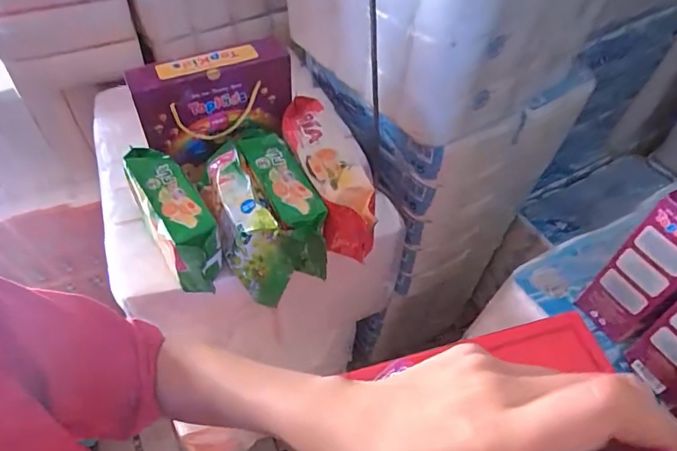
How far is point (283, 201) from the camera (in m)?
0.680
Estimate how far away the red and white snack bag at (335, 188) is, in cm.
72.2
